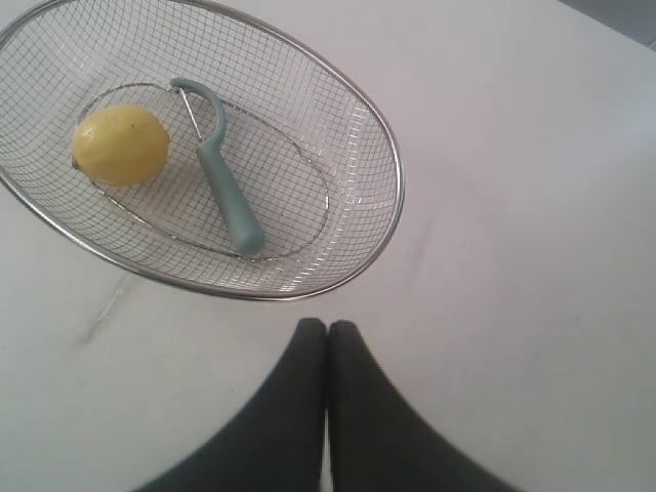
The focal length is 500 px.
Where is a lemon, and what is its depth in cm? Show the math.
Position in the image: (121, 140)
Endpoints: (121, 105), (121, 185)
Apparent span = 185 - 105 = 80 px
Physical span: about 5.7 cm
Depth = focal length * physical span / apparent span = 500 * 5.7 / 80 = 35.6 cm
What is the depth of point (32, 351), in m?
0.35
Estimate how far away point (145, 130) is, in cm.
36.2
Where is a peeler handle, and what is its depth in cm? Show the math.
Position in the image: (244, 230)
Endpoints: (207, 139), (255, 253)
Apparent span = sqrt((255 - 207)^2 + (253 - 139)^2) = 124 px
Physical span: about 10.2 cm
Depth = focal length * physical span / apparent span = 500 * 10.2 / 124 = 41.1 cm
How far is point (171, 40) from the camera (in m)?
0.42
